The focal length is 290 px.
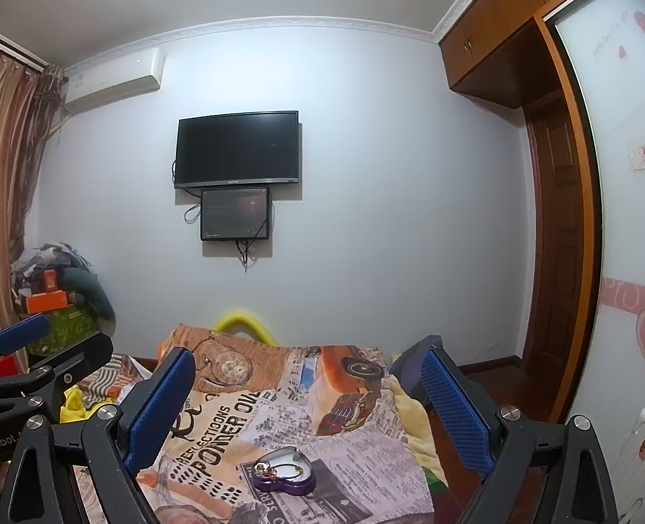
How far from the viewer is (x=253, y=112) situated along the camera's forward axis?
1.49 meters

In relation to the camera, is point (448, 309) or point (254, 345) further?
point (448, 309)

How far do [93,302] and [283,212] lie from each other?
1.33m

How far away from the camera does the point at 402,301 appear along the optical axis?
5.694ft

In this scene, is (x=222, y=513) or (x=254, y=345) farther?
(x=254, y=345)

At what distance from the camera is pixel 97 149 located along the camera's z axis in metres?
1.44

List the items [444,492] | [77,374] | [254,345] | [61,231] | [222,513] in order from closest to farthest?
[77,374]
[222,513]
[444,492]
[254,345]
[61,231]

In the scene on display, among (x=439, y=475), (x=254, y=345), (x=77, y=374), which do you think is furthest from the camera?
(x=254, y=345)

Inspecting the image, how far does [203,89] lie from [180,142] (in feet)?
1.35

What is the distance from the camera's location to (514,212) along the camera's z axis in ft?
5.83

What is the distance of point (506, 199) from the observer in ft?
5.78

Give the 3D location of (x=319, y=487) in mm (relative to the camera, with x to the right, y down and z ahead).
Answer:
(1, 360, 362)

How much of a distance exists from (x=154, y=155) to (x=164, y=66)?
693 mm

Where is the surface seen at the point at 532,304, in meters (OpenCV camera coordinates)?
(1.573, 0.299, 1.738)

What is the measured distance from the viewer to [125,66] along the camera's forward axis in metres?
1.28

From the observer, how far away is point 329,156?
63.84 inches

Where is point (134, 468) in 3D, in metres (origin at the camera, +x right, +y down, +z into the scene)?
(-0.054, 0.061, 0.056)

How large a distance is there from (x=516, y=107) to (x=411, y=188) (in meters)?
1.24

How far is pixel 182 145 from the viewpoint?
4.784ft

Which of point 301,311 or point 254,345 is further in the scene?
point 301,311

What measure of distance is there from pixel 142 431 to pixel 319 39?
215.0 centimetres

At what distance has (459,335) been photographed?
1809 mm

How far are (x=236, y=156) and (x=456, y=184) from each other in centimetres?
136.8
